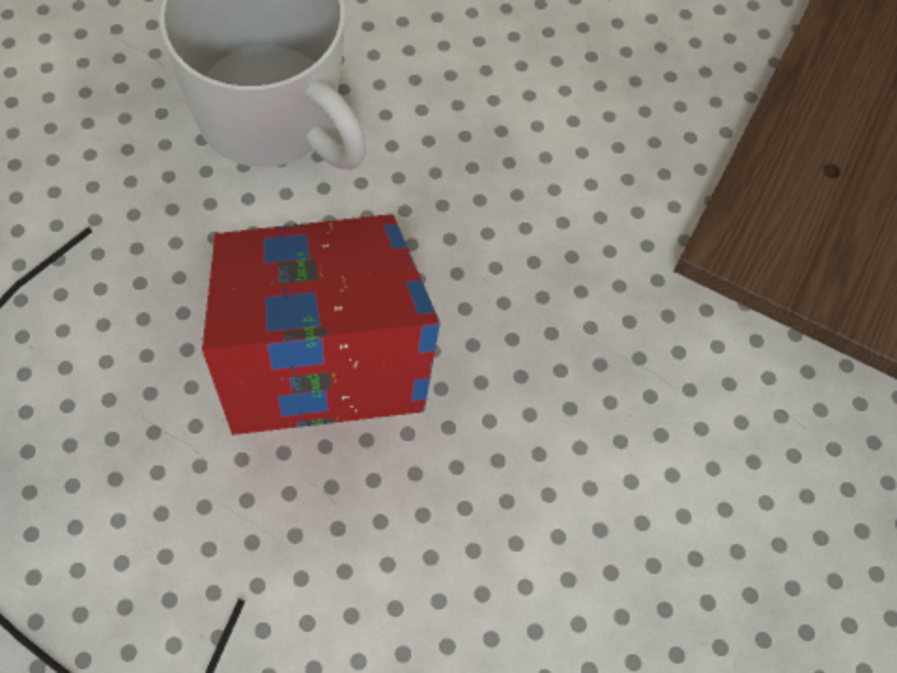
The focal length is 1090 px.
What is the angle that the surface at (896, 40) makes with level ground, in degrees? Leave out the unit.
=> 0
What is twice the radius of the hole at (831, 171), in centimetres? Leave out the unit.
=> 0.8
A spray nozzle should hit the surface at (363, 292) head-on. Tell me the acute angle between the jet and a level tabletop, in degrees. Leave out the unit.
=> 45
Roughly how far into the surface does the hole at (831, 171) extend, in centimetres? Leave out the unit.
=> 0.5
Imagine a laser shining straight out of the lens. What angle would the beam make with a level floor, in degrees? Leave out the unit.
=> 67
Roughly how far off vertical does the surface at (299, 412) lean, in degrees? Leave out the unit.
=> 0
